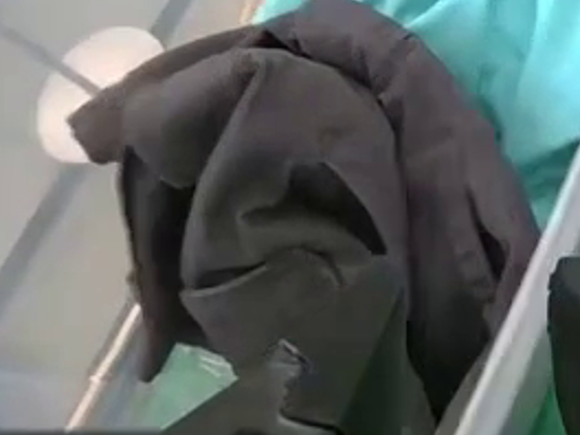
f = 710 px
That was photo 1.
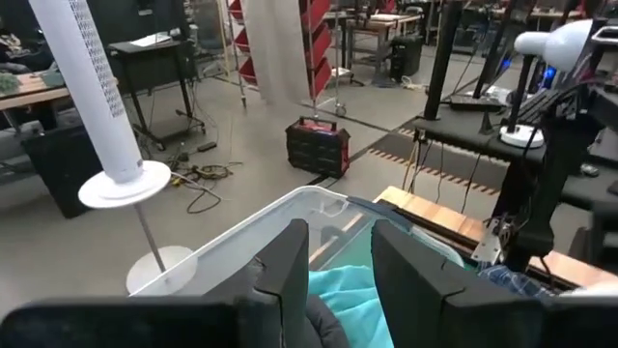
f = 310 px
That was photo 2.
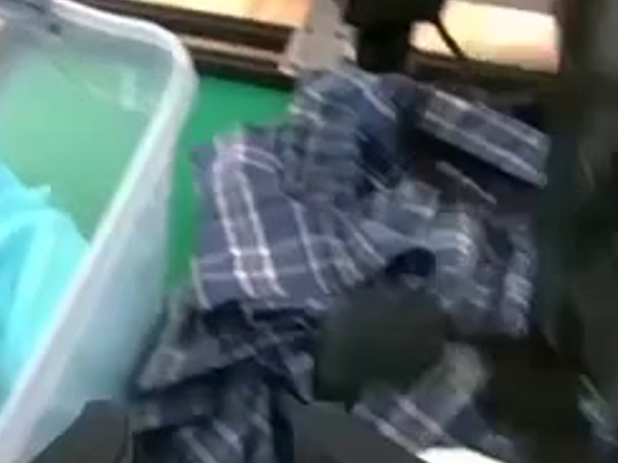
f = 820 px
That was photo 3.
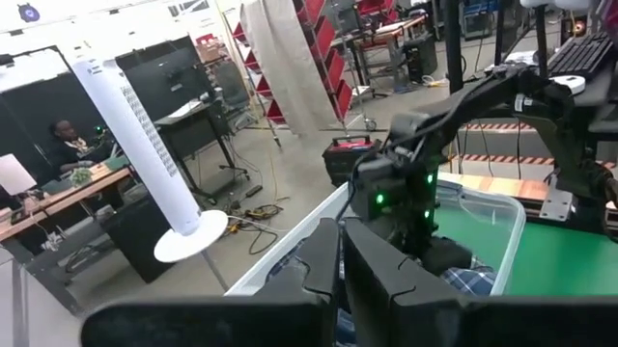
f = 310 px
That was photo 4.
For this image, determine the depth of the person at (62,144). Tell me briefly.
Roughly 317.9 cm.
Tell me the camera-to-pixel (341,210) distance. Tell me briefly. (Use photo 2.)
The depth is 59.5 cm.
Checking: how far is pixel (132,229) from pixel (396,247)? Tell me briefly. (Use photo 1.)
Somewhere around 13.1 cm.
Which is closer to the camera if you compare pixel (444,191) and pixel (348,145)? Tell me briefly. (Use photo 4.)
Pixel (444,191), I think.
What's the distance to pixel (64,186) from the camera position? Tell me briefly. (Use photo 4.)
260.8 cm from the camera.
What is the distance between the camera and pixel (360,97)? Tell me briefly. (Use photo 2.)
It's roughly 431.3 cm from the lens.
